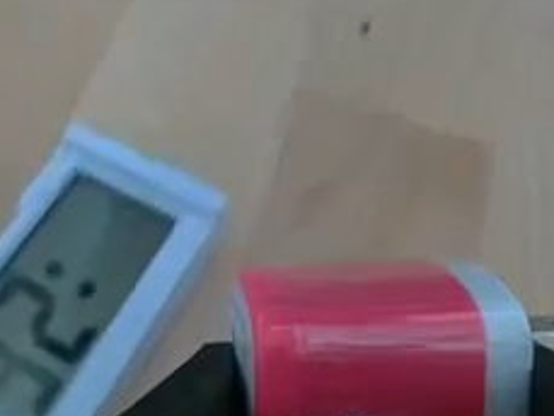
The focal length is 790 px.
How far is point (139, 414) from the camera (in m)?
0.081
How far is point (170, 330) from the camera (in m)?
0.152
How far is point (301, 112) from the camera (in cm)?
18.5
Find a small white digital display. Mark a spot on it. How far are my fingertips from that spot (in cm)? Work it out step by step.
Where the fingertips would meet: at (369, 372), depth ≈ 11.0 cm
Small white digital display: at (8, 359), depth ≈ 13.0 cm
Forward = object depth - fingertip depth = 13.0 - 11.0 = 2.0 cm
Right of the fingertips ≈ -5.8 cm
Down from the fingertips ≈ 0.1 cm
Straight-line distance = √(forward² + right² + down²) = √(2.0² + (-5.8)² + 0.1²) = 6.1 cm
